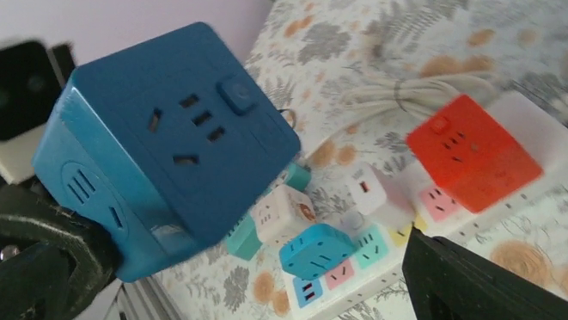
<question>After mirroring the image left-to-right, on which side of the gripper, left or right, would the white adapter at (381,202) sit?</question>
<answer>Left.</answer>
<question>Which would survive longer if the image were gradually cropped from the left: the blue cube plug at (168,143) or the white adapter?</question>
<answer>The white adapter.</answer>
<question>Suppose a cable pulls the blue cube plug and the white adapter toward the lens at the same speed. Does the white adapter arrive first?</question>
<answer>No.</answer>
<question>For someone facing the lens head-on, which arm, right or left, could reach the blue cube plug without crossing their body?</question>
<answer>Right.</answer>
